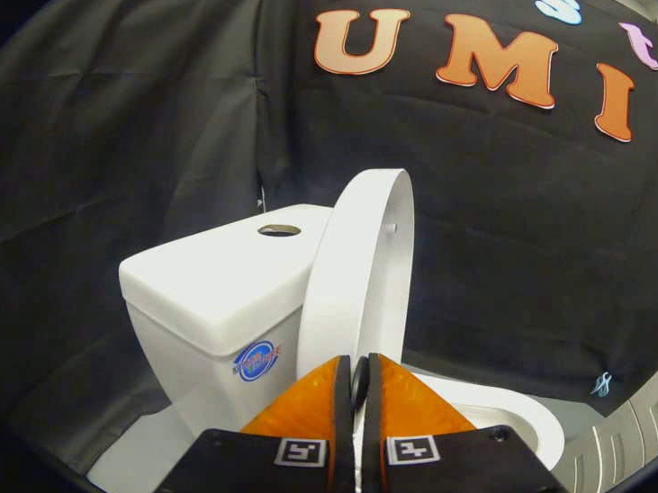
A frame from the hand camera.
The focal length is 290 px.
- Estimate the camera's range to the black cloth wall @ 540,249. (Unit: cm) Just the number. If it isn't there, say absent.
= 79
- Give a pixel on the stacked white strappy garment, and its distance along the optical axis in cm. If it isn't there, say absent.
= absent
